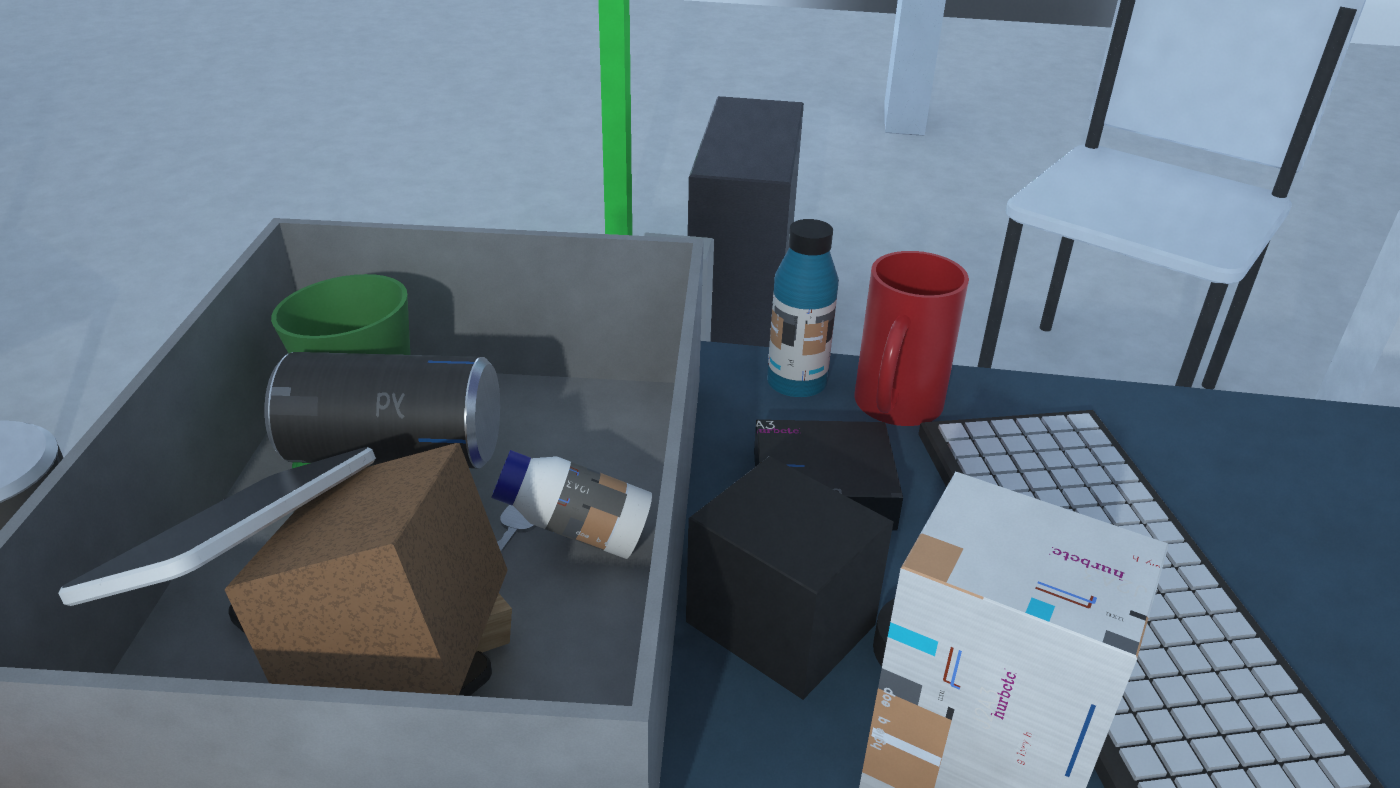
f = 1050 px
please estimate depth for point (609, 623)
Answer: About 59.2cm
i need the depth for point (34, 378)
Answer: About 225.4cm
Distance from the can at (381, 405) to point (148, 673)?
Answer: About 18.4cm
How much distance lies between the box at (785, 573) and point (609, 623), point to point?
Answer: About 12.4cm
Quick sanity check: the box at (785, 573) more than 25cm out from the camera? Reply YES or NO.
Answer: YES
